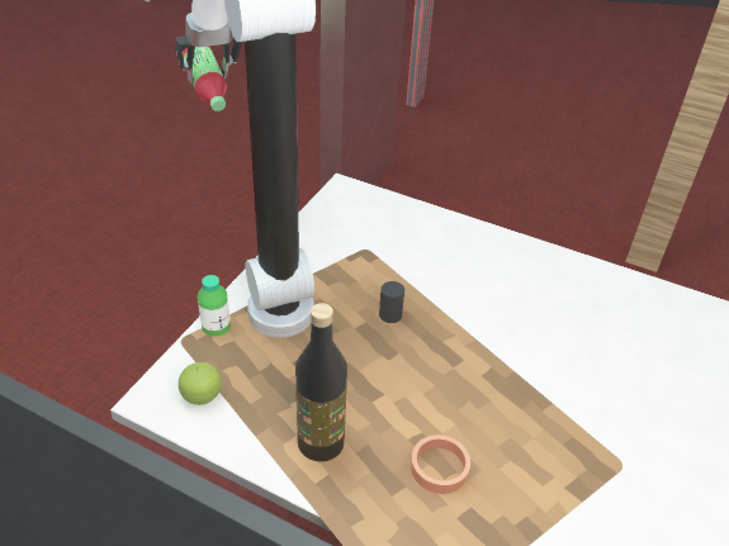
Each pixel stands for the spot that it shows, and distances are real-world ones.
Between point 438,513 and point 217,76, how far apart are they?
97.0cm

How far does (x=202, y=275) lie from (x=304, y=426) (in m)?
1.44

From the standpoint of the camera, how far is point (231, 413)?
50.24 inches

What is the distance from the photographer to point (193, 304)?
7.935ft

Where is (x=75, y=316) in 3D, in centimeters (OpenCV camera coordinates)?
(-90.4, 13.5, 235.8)

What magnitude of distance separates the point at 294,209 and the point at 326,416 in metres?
0.34

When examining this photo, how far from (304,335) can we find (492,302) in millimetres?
374

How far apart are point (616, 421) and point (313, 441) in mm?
514

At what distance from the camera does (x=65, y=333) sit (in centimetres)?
230.2

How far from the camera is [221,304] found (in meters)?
1.36

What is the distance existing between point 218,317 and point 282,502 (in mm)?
363

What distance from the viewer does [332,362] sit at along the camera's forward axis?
3.558 ft

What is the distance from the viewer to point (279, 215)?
124.3 centimetres

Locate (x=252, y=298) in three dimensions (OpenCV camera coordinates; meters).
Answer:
(-0.205, 0.047, 1.399)

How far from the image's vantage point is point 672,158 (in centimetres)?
235.9

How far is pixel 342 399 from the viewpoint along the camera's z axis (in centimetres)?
114.0

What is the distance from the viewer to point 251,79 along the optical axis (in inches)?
42.78

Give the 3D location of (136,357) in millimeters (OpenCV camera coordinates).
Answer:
(-676, 252, 2245)
